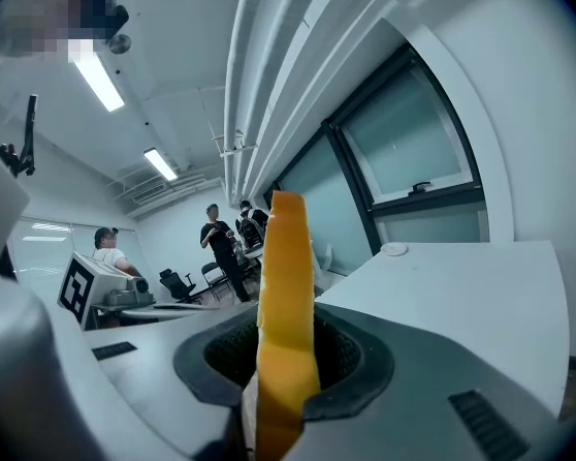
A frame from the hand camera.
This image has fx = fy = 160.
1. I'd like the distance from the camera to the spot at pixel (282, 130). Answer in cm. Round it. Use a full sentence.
In this image, the depth of the spot at pixel (282, 130) is roughly 141 cm.
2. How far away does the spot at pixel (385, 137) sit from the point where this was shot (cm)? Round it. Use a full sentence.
The camera sees the spot at pixel (385, 137) at a depth of 89 cm.
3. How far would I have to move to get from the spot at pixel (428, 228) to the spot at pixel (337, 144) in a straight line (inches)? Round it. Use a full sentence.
The estimated distance from the spot at pixel (337, 144) to the spot at pixel (428, 228) is 38 in.
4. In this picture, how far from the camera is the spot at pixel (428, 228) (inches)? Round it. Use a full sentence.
Looking through the camera, the spot at pixel (428, 228) is about 35 in away.
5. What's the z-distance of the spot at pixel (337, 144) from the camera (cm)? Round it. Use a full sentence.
The z-distance from the camera to the spot at pixel (337, 144) is 118 cm.
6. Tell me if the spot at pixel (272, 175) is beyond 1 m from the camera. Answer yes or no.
yes
